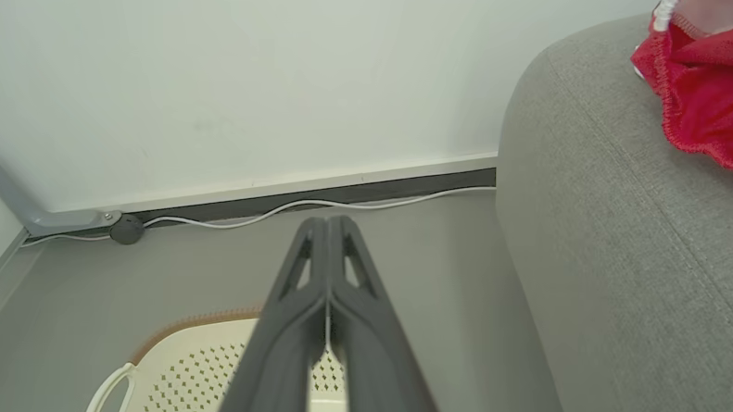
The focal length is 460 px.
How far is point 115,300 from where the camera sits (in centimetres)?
69.0

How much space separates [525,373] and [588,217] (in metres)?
0.257

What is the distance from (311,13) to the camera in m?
0.591

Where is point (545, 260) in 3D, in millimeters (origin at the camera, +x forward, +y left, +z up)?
(401, -147, -45)

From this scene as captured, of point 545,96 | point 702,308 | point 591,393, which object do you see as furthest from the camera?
point 545,96

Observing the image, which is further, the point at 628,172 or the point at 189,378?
the point at 189,378

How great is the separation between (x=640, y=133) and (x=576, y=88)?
0.286 feet

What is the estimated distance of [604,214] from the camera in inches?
12.41

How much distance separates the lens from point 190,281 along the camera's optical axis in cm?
69.9

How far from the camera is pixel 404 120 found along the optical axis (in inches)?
27.53

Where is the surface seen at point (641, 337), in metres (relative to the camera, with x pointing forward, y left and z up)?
(0.267, -0.149, -0.072)

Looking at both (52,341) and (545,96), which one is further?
(52,341)

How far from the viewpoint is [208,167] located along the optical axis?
0.746 metres

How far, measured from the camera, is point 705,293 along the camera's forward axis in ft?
0.792

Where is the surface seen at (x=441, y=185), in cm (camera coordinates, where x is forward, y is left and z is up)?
(75.9, -12.0, 3.3)

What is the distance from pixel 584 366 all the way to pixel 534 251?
0.120 meters

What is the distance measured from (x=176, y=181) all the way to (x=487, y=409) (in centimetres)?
58.5

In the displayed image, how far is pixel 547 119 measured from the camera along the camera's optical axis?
1.340ft

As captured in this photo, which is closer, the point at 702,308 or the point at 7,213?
the point at 702,308

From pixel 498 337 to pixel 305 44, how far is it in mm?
446

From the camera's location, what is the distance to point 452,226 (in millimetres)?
705

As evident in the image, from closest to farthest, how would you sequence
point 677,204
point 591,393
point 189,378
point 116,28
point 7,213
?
point 677,204
point 591,393
point 189,378
point 116,28
point 7,213

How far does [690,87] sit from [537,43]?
1.253ft
